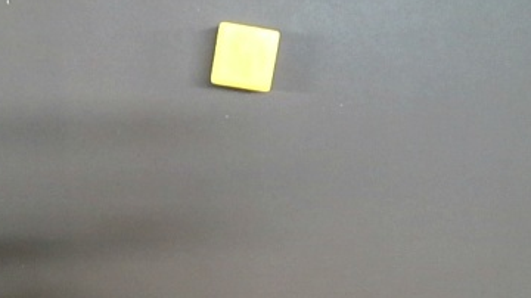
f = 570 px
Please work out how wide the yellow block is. 5.0cm.
